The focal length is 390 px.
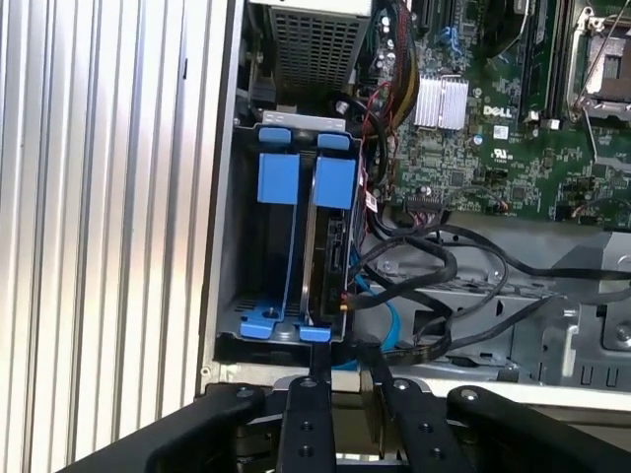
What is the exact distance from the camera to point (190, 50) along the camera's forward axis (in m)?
0.356

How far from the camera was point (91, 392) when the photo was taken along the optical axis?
1.150 feet

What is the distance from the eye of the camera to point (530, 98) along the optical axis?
13.21 inches

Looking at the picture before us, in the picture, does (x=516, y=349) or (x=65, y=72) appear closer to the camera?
(x=516, y=349)

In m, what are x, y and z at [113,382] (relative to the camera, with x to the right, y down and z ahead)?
(-0.183, 0.128, 0.352)

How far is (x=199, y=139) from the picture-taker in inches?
14.07

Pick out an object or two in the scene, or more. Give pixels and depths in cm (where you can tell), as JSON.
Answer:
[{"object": "disk", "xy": [327, 247], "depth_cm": 21.3}, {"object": "blue wire", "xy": [395, 326]}]

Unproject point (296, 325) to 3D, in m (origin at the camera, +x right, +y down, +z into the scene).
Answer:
(-0.011, 0.048, 0.224)

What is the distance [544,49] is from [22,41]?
45.1 centimetres

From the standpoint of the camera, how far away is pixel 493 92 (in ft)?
1.131

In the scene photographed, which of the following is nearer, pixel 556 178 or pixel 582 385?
pixel 582 385

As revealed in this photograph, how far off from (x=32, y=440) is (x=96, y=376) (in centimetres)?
8.0

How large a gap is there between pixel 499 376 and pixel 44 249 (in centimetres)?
37.6

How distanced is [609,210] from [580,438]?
1.162 ft

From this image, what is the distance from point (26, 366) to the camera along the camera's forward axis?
0.345 metres

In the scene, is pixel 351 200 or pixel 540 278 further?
pixel 540 278

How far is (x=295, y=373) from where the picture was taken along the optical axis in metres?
0.196

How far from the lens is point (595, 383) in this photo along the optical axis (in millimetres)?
278
